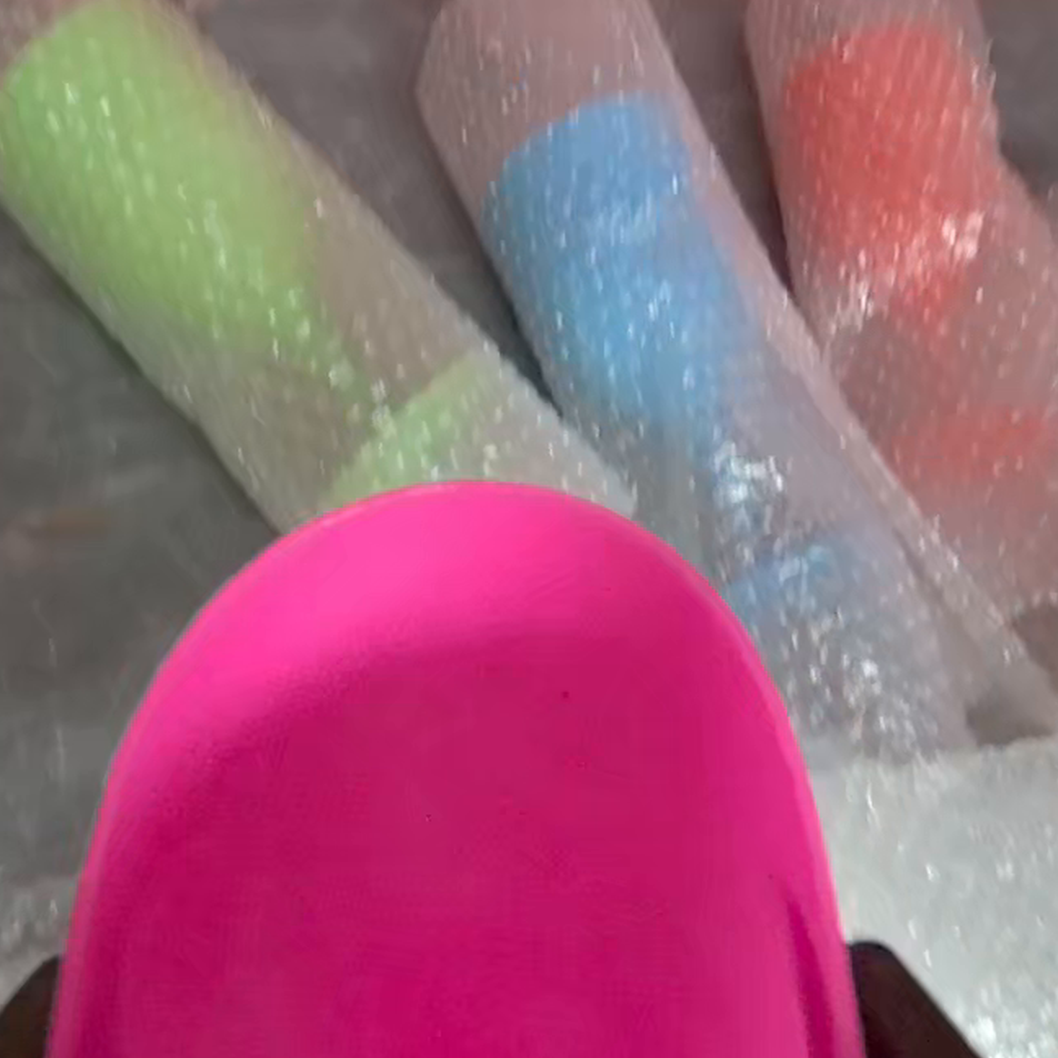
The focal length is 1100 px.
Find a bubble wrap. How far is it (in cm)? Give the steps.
Location: (196, 222)
Endpoints: (111, 331), (307, 149)
Size in the image = √((307 − 111)² + (331 − 149)²) = 267 px
Real size ≈ 8.4 cm
Depth = focal length × real size ÷ size in the image = 1100 × 8.4 ÷ 267 = 34.6 cm
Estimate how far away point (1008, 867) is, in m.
0.322
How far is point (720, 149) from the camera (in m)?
0.527
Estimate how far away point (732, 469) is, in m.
0.349
